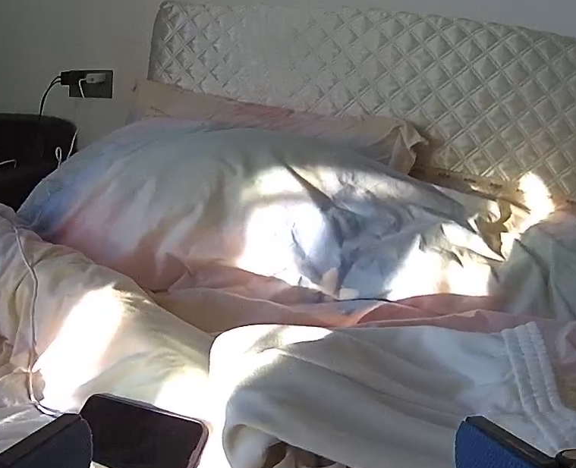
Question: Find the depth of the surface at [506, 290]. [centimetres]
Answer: 96.2cm.

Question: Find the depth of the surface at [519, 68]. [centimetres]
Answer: 121.6cm.

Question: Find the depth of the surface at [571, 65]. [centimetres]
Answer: 116.7cm.

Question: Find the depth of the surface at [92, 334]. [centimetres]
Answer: 66.9cm.

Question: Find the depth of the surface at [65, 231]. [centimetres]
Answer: 91.1cm.

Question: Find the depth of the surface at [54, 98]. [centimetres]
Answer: 182.0cm.

